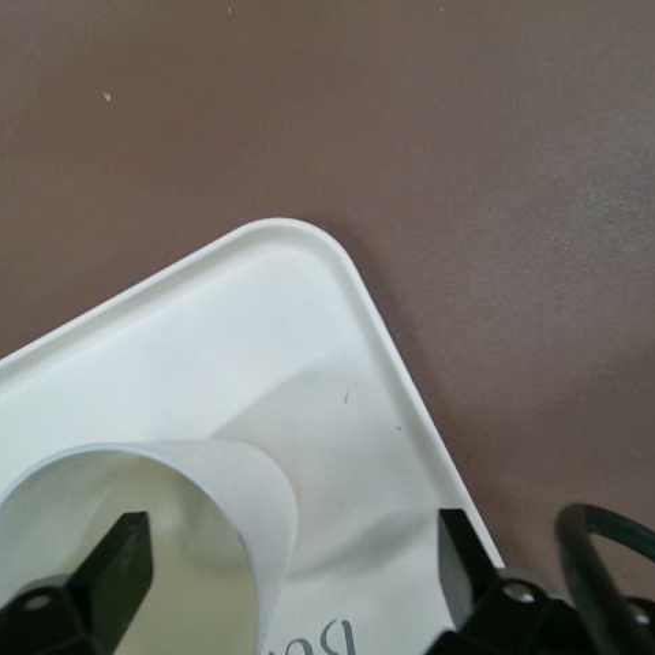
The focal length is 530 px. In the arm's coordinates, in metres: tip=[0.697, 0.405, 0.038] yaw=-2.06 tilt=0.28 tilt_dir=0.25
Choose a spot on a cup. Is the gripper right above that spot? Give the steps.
Cup: at (217, 498)
Going straight down, the gripper lands at: (293, 521)
Gap right in the picture ≈ -0.008 m
Gap up in the picture ≈ 0.016 m
Picture right, in the arm's axes = (cos(yaw), sin(yaw)) = (cos(-2.06), sin(-2.06)) = (-0.470, -0.883)
Picture up, in the arm's axes = (-sin(yaw), cos(yaw)) = (0.883, -0.470)
Move = gap right × picture right + gap up × picture up = -0.008 × (-0.470, -0.883) + 0.016 × (0.883, -0.470) = (0.018, 0.000) m
New position = tip + move = (0.697, 0.405) + (0.018, 0.000) = (0.715, 0.405) m
Distance to move = √(0.018² + 0.000²) = 0.018 m
Lined up (within 0.02 m)? 0.018 < 0.02, so yes
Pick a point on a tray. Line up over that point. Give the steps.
Tray: at (257, 341)
Going straight down, the gripper lands at: (293, 521)
Gap right in the picture ≈ -0.023 m
Gap up in the picture ≈ 0.059 m
Picture right, in the arm's axes = (cos(yaw), sin(yaw)) = (cos(-2.06), sin(-2.06)) = (-0.470, -0.883)
Picture up, in the arm's axes = (-sin(yaw), cos(yaw)) = (0.883, -0.470)
Move = gap right × picture right + gap up × picture up = -0.023 × (-0.470, -0.883) + 0.059 × (0.883, -0.470) = (0.063, -0.007) m
New position = tip + move = (0.697, 0.405) + (0.063, -0.007) = (0.760, 0.398) m
Distance to move = √(0.063² + (-0.007)²) = 0.063 m
Lined up already (within 0.02 m)? 0.063 ≥ 0.02, so no
